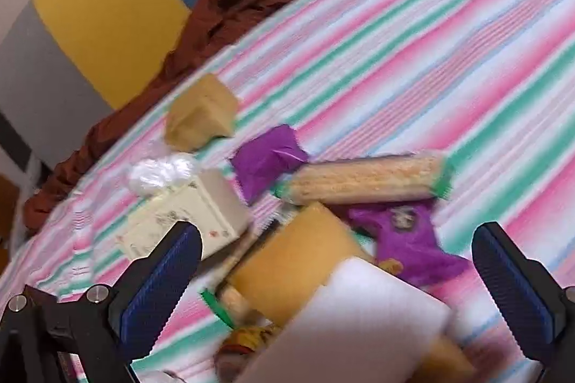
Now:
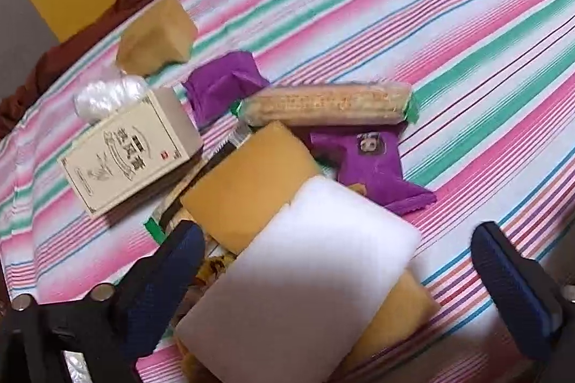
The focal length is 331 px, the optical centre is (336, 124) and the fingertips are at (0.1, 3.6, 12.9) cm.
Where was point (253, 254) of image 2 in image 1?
[295, 325]
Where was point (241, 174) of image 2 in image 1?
[284, 252]
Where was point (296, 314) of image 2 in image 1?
[332, 380]
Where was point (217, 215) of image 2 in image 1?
[264, 290]
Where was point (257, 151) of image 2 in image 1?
[298, 232]
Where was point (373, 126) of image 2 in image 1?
[406, 201]
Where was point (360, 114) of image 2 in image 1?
[392, 191]
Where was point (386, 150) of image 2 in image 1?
[420, 225]
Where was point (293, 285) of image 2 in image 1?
[331, 351]
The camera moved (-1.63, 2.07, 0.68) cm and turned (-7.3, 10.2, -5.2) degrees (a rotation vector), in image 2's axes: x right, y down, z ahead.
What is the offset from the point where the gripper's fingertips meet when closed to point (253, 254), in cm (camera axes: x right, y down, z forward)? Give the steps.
In image 1: (295, 325)
Lens distortion: too large to triangulate
Estimated depth ≈ 12.8 cm
Right of the camera ≈ -3.5 cm
Down from the camera ≈ 5.4 cm
From the fingertips = (right, down, depth) - fingertips = (-3.5, 5.4, 12.8) - (0.1, 3.6, 12.9) = (-3.6, 1.8, -0.1) cm
Between the fingers? maybe
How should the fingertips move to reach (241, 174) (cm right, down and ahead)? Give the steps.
In image 1: (284, 252)
Lens distortion: too large to triangulate
Estimated depth ≈ 17.1 cm
Right of the camera ≈ -5.1 cm
Down from the camera ≈ 2.7 cm
From the fingertips = (right, down, depth) - fingertips = (-5.1, 2.7, 17.1) - (0.1, 3.6, 12.9) = (-5.2, -0.9, 4.2) cm
Between the fingers? no
